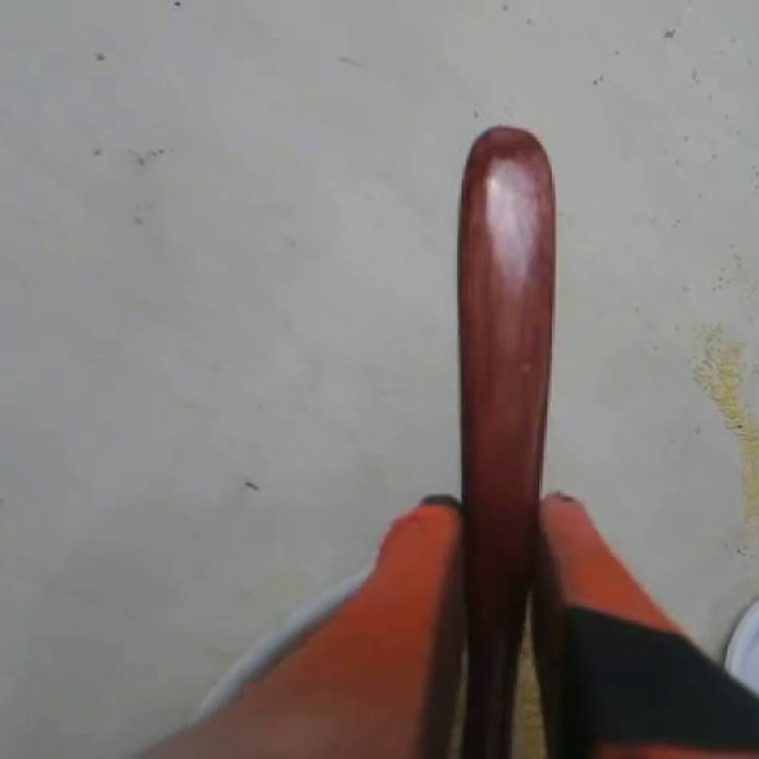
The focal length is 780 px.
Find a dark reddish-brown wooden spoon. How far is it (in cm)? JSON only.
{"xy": [508, 209], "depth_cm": 9.5}
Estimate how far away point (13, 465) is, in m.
0.17
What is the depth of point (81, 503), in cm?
17.5
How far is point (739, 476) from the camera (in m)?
0.29
